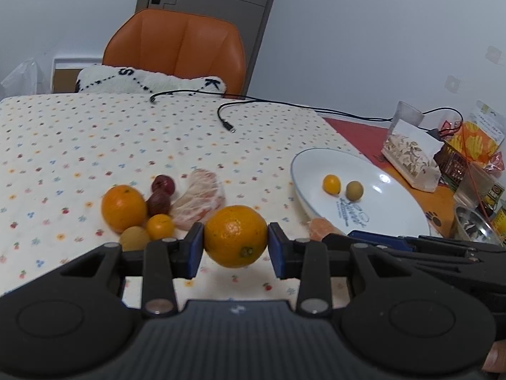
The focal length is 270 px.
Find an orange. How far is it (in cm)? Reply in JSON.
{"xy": [235, 232], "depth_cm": 13.8}
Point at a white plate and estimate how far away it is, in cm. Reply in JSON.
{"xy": [387, 209], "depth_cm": 33.6}
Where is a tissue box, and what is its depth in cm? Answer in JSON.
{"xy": [419, 169], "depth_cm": 43.4}
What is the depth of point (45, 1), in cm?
102.1
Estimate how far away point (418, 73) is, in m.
0.78
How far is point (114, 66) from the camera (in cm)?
74.6
